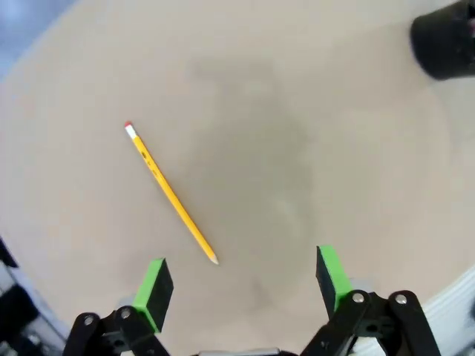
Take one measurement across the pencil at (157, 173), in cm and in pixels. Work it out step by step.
Physical size ~ 18.2 cm
Edge pixels: (125, 123), (216, 264)
Apparent size = sqrt((216 - 125)**2 + (264 - 123)**2) = 168 px
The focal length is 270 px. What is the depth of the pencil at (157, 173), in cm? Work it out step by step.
Depth = focal length * physical size / apparent size = 270 * 18.2 / 168 = 29.2 cm
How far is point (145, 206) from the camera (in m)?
0.28
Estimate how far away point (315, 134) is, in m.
0.26
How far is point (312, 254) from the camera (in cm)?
29.6
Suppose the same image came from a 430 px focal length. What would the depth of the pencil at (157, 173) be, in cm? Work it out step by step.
Depth = focal length * physical size / apparent size = 430 * 18.2 / 168 = 46.6 cm
